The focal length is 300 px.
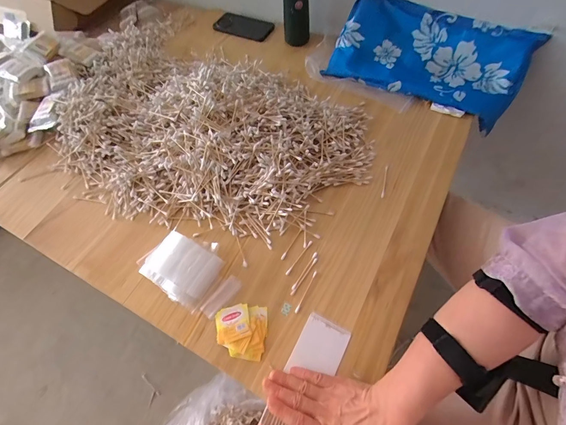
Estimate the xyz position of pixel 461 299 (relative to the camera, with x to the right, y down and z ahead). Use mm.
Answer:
(187, 91, 314)

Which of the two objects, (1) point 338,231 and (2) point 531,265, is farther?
(1) point 338,231

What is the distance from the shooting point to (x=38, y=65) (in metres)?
0.63

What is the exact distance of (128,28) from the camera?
706 mm

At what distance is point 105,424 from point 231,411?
36.0cm

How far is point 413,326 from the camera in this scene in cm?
83.6

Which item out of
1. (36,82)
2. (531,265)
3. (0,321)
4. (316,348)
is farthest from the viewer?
(0,321)

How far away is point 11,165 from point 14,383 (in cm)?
65.4

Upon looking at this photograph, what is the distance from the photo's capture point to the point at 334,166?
507 mm

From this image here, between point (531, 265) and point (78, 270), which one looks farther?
point (78, 270)

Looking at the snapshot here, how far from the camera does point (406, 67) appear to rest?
531 mm

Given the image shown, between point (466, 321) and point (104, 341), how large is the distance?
36.76 inches

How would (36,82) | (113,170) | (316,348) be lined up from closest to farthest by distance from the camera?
1. (316,348)
2. (113,170)
3. (36,82)

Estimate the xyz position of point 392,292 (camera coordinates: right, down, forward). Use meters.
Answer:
(0.159, 0.116, 0.433)

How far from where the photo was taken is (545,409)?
1.047ft

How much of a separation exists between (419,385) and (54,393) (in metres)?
0.96

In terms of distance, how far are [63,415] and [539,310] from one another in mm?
1059

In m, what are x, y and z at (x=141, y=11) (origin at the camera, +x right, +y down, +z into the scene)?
(-0.374, -0.529, 0.789)

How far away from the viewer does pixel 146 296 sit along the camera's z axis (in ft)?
1.47

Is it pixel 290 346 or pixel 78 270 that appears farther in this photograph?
pixel 78 270

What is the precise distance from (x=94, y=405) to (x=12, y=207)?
57.5cm

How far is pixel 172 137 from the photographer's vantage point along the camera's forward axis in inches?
20.76

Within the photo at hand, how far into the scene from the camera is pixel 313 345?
403 mm
